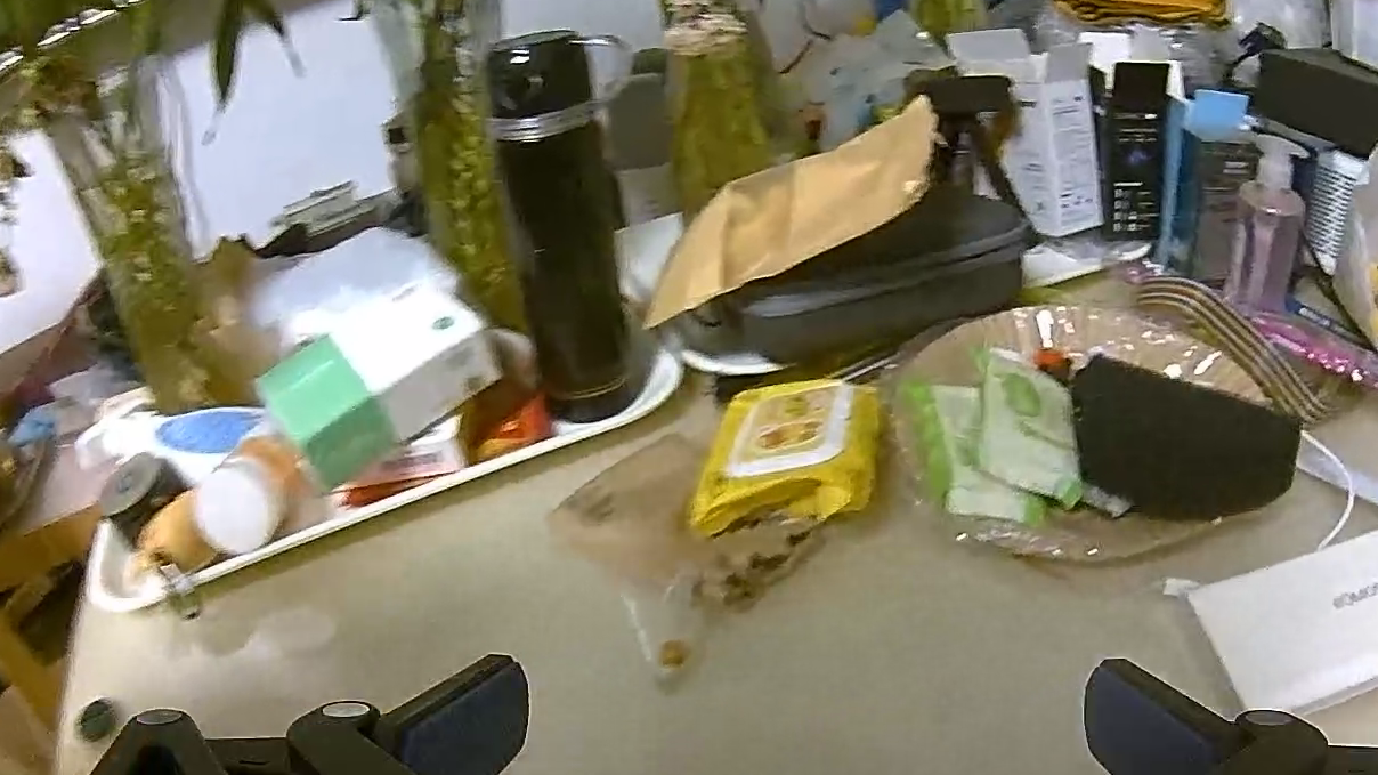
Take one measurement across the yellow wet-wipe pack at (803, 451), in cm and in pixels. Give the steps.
True size ≈ 9.0 cm
Endpoints: (704, 465), (876, 442)
Size in the image = √((876 − 704)² + (465 − 442)²) = 174 px
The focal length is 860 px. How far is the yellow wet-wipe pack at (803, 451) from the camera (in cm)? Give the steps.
Depth = focal length × true size ÷ size in the image = 860 × 9.0 ÷ 174 = 44.5 cm
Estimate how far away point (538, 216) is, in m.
0.46
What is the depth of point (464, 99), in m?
0.52
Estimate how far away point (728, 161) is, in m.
0.68
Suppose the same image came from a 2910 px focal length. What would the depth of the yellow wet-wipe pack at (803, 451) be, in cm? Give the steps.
Depth = focal length × true size ÷ size in the image = 2910 × 9.0 ÷ 174 = 150.5 cm
